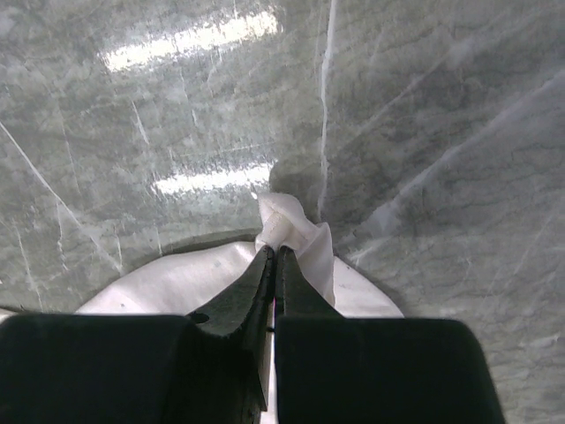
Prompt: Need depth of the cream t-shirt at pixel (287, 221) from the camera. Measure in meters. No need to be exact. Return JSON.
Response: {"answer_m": 0.15}

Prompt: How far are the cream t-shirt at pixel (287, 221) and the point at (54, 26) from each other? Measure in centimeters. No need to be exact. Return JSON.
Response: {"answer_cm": 11}

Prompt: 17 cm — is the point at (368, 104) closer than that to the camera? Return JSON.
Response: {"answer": true}

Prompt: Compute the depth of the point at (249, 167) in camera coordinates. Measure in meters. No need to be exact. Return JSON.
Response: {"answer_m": 0.14}

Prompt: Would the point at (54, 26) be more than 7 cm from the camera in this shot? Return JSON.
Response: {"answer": true}

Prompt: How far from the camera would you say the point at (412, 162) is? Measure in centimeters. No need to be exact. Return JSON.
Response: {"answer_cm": 13}

